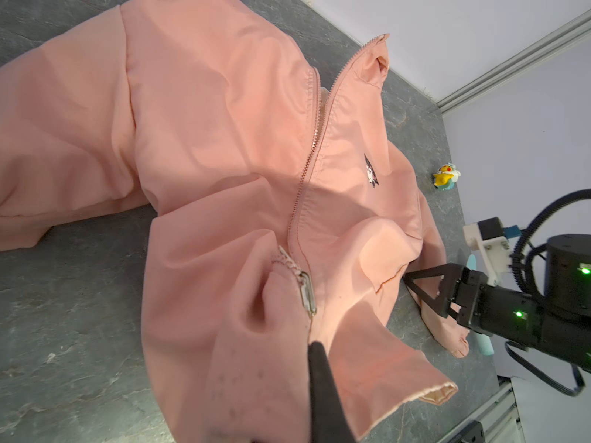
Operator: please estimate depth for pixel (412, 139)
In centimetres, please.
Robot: 58.8 cm
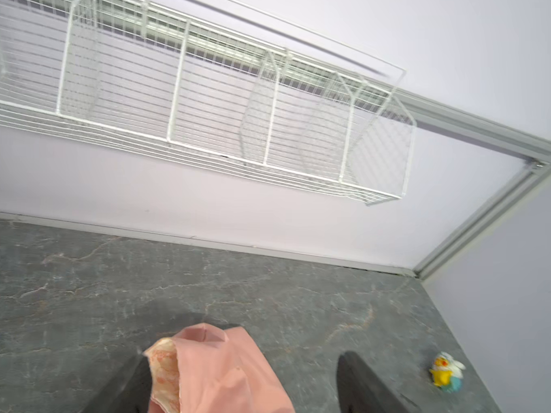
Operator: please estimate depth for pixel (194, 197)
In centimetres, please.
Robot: 56.2 cm
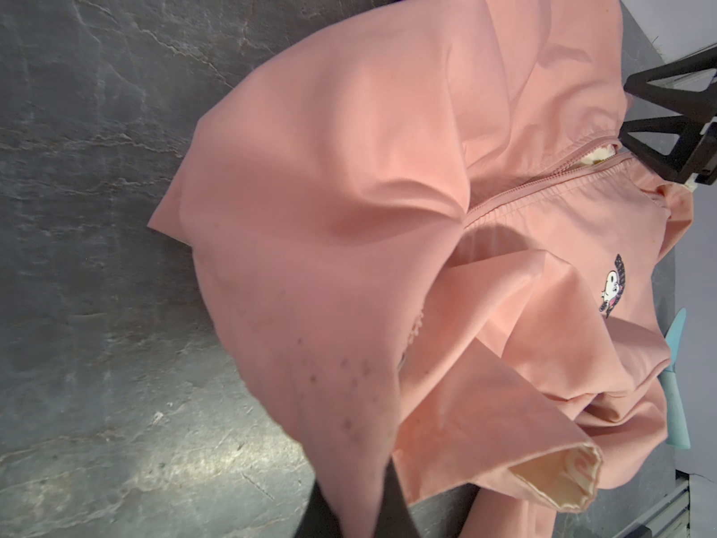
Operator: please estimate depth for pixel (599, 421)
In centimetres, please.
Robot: 25.3 cm
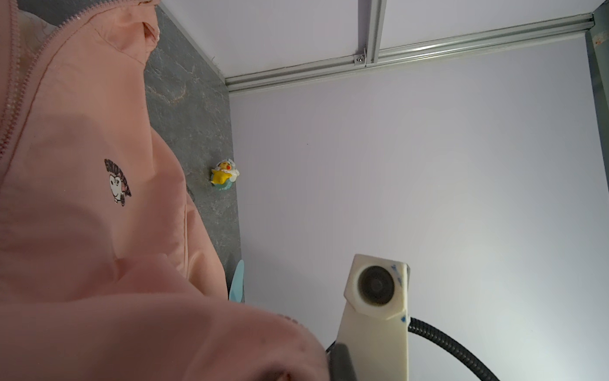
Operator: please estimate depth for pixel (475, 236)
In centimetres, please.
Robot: 71.3 cm
